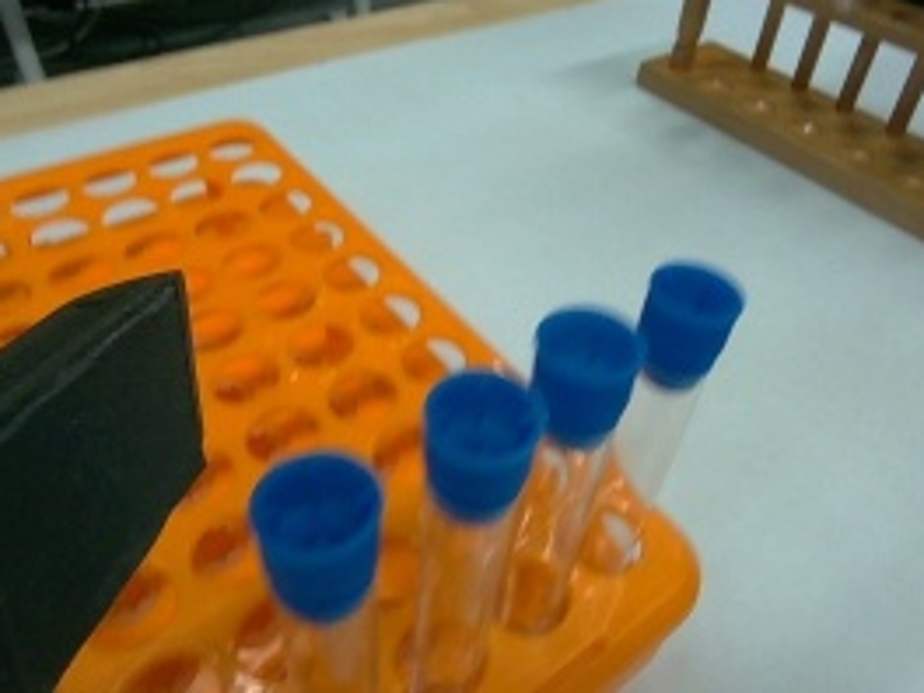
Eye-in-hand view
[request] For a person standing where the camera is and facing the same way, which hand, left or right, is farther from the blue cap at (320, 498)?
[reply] right
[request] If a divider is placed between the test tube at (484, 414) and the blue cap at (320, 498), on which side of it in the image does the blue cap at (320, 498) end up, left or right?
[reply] left
